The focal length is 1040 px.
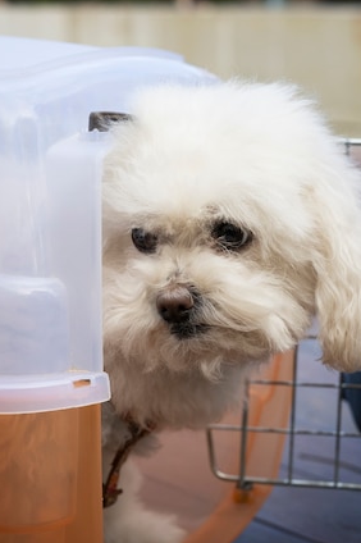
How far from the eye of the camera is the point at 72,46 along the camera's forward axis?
1.15 metres

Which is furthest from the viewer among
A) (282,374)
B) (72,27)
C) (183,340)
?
(72,27)

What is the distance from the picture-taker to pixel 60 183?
92cm

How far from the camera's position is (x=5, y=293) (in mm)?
892

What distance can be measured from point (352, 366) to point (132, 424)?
263mm

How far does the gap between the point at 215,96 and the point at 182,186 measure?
0.44ft

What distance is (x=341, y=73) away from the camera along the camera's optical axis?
621 centimetres

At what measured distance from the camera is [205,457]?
5.08ft

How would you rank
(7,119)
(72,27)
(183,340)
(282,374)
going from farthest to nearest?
1. (72,27)
2. (282,374)
3. (183,340)
4. (7,119)

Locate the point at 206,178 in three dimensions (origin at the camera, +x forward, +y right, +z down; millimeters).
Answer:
(1070, 27, -95)

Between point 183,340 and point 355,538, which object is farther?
point 355,538

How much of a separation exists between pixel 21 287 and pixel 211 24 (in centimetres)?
602

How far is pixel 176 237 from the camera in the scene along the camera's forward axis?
1103 mm

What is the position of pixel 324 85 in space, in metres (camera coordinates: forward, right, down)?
(6.29, 0.87, -1.13)

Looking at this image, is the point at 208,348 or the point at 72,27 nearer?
the point at 208,348

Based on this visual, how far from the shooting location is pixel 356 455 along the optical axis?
173cm

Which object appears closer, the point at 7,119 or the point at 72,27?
the point at 7,119

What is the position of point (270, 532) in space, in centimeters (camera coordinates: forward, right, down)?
(150, 13, 38)

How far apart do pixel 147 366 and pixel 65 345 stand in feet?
0.63

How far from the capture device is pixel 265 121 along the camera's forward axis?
1.12 metres

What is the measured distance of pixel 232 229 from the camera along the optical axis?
109 cm

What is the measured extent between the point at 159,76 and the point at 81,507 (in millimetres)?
507

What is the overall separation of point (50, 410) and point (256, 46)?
234 inches
